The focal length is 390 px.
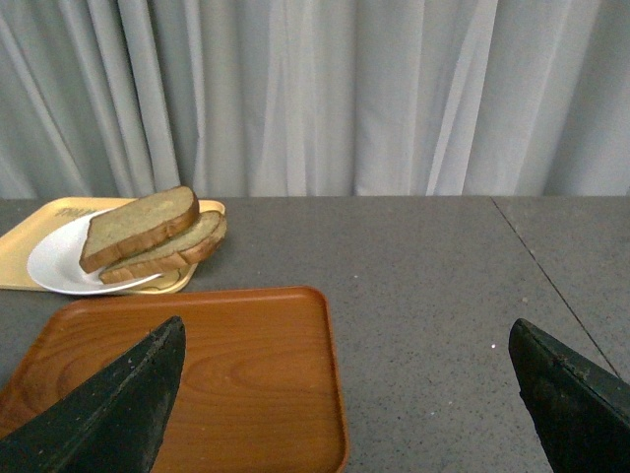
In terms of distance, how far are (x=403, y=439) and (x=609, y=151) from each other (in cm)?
57.4

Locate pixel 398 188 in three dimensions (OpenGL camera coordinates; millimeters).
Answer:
(139, 88, -659)

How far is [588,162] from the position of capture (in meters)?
0.631

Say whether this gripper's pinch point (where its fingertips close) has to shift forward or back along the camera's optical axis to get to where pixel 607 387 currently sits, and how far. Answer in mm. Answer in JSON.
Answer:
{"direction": "back", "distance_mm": 28}

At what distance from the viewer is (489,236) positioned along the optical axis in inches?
22.62

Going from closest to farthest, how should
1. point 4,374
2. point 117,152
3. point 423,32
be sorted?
point 4,374 < point 423,32 < point 117,152

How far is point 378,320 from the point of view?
43.3cm

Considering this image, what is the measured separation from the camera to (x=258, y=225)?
0.606 metres

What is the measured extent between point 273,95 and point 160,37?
178mm

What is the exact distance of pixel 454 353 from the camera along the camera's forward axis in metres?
0.395

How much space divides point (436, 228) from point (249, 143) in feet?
1.057

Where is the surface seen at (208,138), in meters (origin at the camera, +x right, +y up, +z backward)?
(-0.173, 0.166, -0.634)

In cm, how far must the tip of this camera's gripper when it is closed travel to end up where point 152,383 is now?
4.7

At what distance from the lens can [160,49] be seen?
564mm

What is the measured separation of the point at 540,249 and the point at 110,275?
1.847ft

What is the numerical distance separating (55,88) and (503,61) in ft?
2.182

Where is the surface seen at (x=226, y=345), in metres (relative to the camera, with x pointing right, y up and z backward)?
(-0.091, -0.108, -0.405)

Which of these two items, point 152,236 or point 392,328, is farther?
point 152,236

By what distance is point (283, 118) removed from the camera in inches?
23.43

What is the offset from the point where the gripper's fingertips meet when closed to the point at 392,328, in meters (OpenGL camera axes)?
(0.075, -0.072, -0.323)

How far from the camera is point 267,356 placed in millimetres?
392

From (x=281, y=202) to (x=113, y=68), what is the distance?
0.314 m

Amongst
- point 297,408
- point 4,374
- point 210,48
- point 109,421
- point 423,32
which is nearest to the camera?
point 109,421

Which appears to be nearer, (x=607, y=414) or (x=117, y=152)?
(x=607, y=414)

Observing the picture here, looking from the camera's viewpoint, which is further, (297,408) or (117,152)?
(117,152)

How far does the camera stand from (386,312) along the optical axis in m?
0.443

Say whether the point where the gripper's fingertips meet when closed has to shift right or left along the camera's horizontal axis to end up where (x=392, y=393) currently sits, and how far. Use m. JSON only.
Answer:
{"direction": "right", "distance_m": 0.063}
